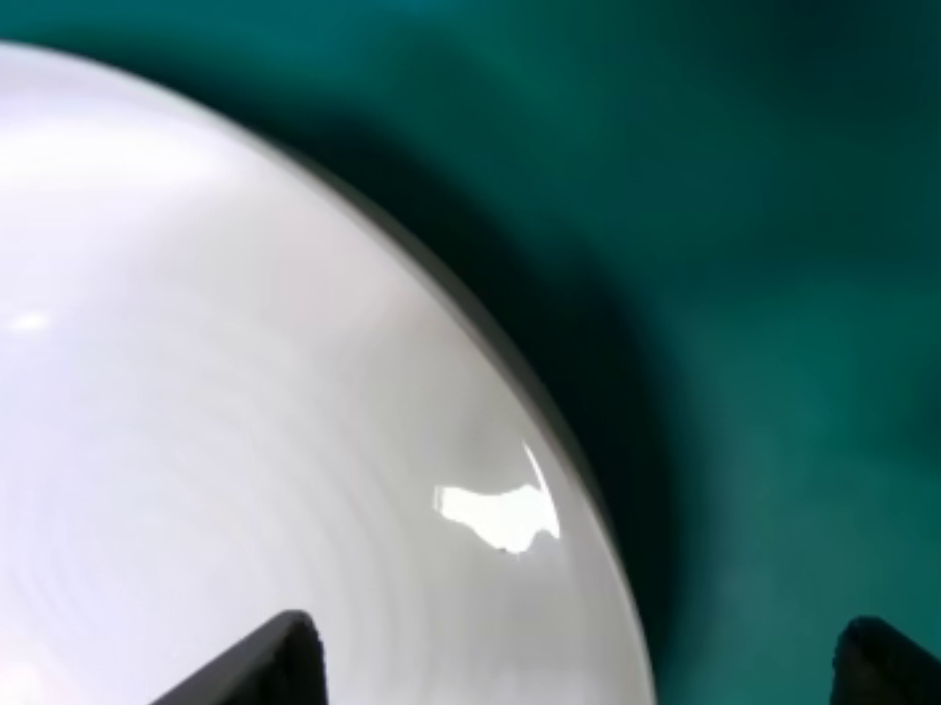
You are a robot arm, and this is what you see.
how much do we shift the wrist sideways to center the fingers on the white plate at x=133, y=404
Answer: Left by 78 mm
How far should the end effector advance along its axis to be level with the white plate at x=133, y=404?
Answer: 61 mm
